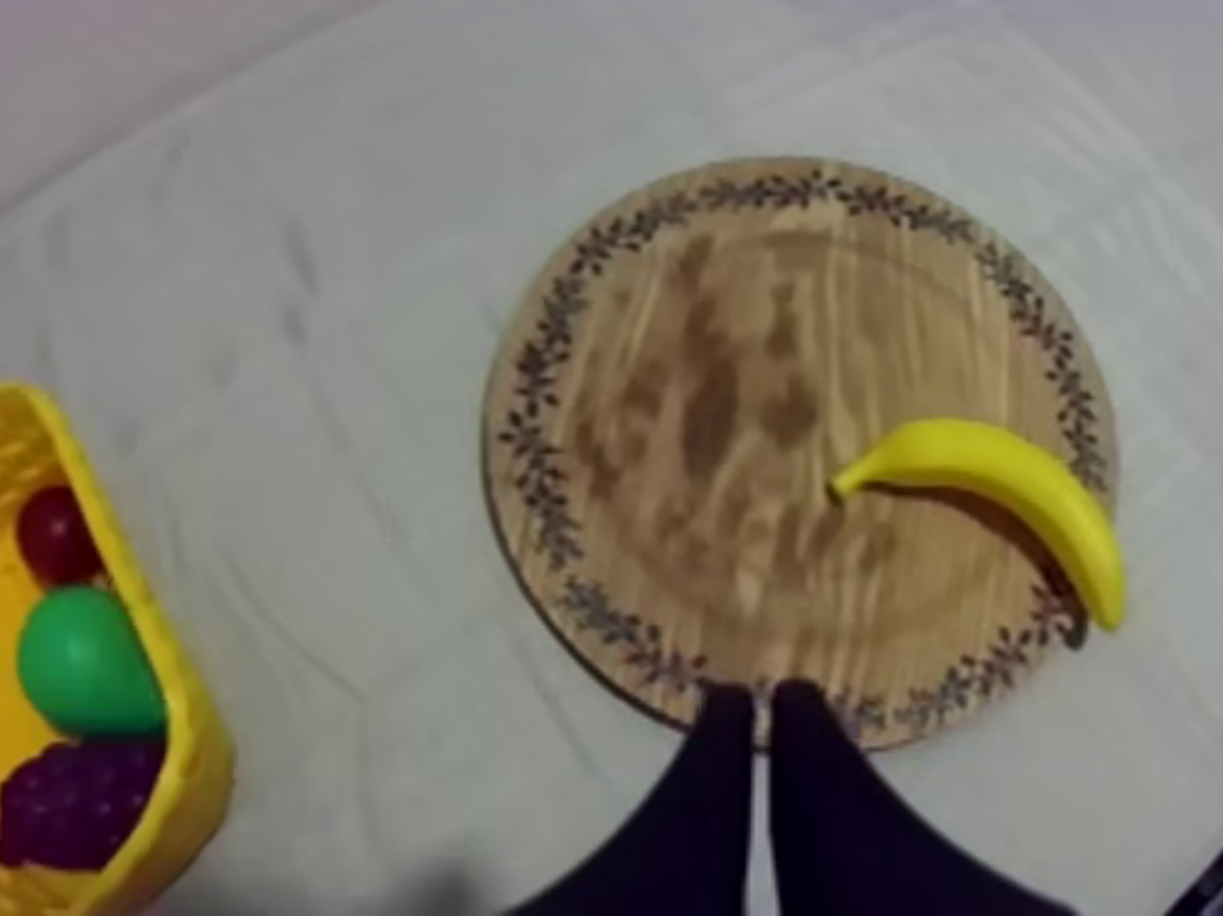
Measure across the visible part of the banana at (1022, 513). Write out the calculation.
Real size ≈ 11.9 cm
Opposite edges: (878, 443), (1117, 560)
Size in the image = √((1117 - 878)² + (560 - 443)²) = 266 px
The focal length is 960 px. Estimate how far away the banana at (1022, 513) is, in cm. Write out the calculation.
Depth = focal length · real size / size in the image = 960 · 11.9 / 266 = 42.9 cm
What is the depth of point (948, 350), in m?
0.44
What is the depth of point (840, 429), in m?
0.43
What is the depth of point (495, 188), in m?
0.48
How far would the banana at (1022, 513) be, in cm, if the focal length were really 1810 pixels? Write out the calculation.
Depth = focal length · real size / size in the image = 1810 · 11.9 / 266 = 81.0 cm
